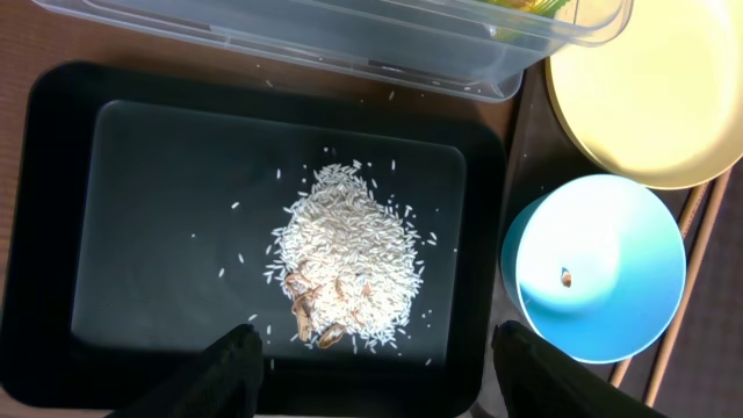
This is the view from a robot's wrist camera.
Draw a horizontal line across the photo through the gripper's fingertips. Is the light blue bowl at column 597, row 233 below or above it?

above

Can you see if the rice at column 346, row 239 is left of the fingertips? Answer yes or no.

yes

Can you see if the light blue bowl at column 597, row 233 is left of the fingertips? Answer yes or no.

no

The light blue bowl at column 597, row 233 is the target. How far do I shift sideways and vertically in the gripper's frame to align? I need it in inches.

right by 6.5 inches, then down by 2.6 inches

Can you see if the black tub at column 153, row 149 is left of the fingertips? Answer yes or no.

yes

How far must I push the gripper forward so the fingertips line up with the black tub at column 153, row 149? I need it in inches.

approximately 6.4 inches

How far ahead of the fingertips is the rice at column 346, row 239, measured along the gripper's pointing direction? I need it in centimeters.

approximately 14.4 centimeters

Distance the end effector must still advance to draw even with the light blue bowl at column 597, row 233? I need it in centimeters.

approximately 17.2 centimeters

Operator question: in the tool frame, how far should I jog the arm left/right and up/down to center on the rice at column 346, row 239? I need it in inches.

left by 0.7 inches, then down by 2.2 inches

